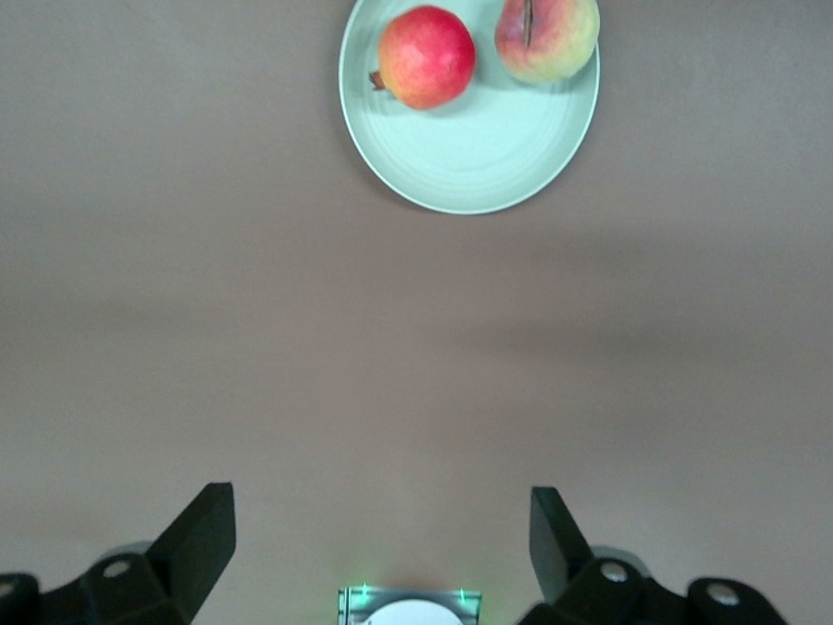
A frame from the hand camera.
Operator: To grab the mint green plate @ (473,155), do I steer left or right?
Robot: right
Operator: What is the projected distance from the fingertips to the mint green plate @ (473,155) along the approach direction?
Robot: 330 millimeters
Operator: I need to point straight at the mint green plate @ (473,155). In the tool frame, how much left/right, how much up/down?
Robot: right 64 millimeters, up 172 millimeters
